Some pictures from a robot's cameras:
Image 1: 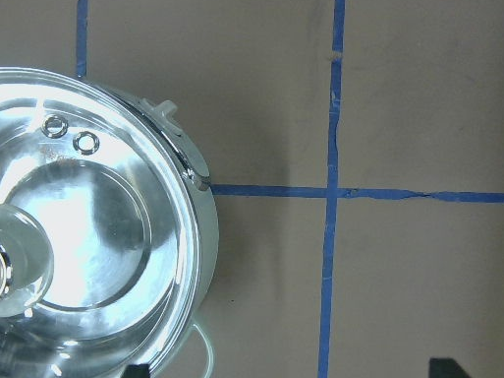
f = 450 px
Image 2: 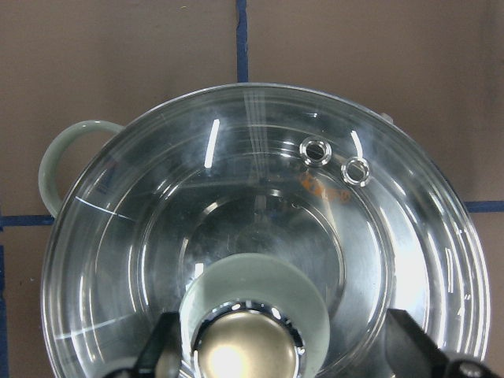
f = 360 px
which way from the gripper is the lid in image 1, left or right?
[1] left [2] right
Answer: [1]
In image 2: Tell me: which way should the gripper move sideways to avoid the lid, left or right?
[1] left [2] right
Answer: [1]
